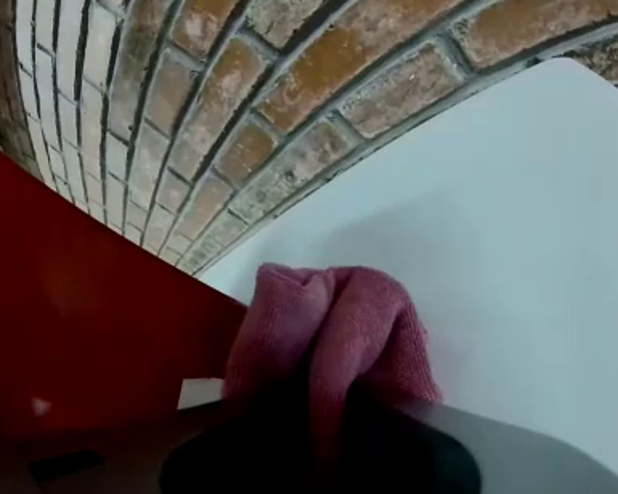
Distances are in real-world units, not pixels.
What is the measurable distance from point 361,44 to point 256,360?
0.778 feet

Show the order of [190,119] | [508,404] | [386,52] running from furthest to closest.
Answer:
1. [190,119]
2. [386,52]
3. [508,404]

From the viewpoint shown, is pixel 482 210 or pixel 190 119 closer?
pixel 482 210

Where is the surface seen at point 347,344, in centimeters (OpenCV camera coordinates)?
(1.5, 3.9, 9.2)

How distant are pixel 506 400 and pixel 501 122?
0.19m

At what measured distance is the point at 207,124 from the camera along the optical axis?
0.27 m

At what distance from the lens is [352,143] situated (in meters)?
0.25

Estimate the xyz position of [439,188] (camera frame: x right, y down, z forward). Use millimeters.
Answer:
(102, -47, 174)

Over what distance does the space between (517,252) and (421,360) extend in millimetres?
92

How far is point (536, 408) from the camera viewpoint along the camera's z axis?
0.08 metres

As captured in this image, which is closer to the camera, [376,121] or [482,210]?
[482,210]

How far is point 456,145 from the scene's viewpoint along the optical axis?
16.9 cm

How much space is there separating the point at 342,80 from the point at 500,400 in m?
0.27

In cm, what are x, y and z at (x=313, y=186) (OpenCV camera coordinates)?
(0.6, -7.9, 31.4)

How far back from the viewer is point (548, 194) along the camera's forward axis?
10.7 cm

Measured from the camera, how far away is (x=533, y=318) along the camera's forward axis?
99mm

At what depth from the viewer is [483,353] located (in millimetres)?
114

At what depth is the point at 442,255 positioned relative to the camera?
156 mm

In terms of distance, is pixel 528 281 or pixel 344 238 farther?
pixel 344 238

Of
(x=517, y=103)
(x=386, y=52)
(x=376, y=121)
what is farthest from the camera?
(x=376, y=121)

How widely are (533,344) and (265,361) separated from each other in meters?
0.14

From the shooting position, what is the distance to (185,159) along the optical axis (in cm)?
32.5

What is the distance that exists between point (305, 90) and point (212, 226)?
0.33 metres
